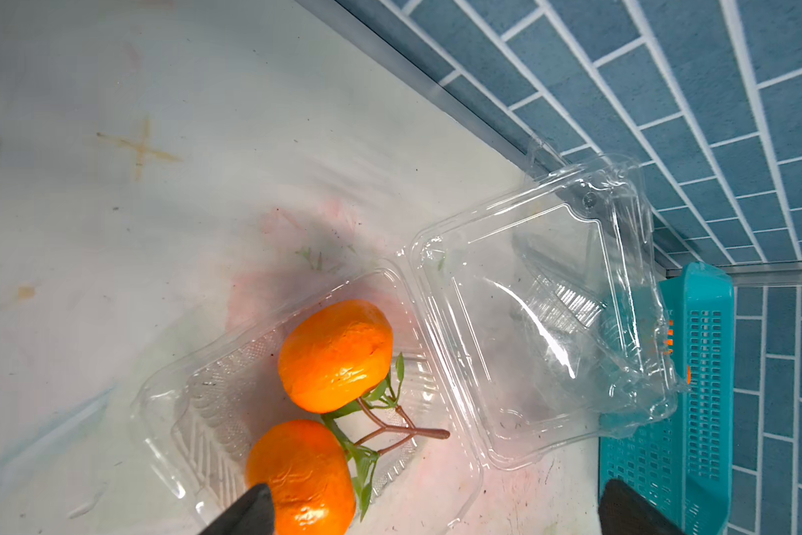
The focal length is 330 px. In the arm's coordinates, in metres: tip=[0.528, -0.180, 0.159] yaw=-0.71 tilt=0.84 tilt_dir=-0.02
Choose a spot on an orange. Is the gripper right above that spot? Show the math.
Orange: pixel (297, 458)
Where the gripper would land: (314, 409)
Offset right in the image ≈ -0.009 m
Offset up in the image ≈ -0.019 m
Image right, in the arm's axes = (cos(yaw), sin(yaw)) = (cos(-0.71), sin(-0.71)) = (0.758, -0.652)
Image up, in the arm's axes = (-sin(yaw), cos(yaw)) = (0.652, 0.758)
Move = offset right × image right + offset up × image up = -0.009 × (0.758, -0.652) + (-0.019) × (0.652, 0.758) = (-0.019, -0.009) m
Goal = tip + move = (0.528, -0.180) + (-0.019, -0.009) = (0.509, -0.189) m
Length of the move = √((-0.019)² + (-0.009)²) = 0.021 m
Lined up (within 0.02 m)? 0.021 ≥ 0.02, so no
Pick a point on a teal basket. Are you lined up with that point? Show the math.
Teal basket: pixel (671, 460)
Where the gripper would land: (314, 409)
Offset right in the image ≈ 0.383 m
Offset up in the image ≈ -0.116 m
Image right, in the arm's axes = (cos(yaw), sin(yaw)) = (cos(-0.71), sin(-0.71)) = (0.758, -0.652)
Image up, in the arm's axes = (-sin(yaw), cos(yaw)) = (0.652, 0.758)
Move = offset right × image right + offset up × image up = 0.383 × (0.758, -0.652) + (-0.116) × (0.652, 0.758) = (0.215, -0.338) m
Goal = tip + move = (0.528, -0.180) + (0.215, -0.338) = (0.743, -0.518) m
Length of the move = √(0.215² + (-0.338)²) = 0.401 m
Lined up (within 0.02 m)? 0.401 ≥ 0.02, so no
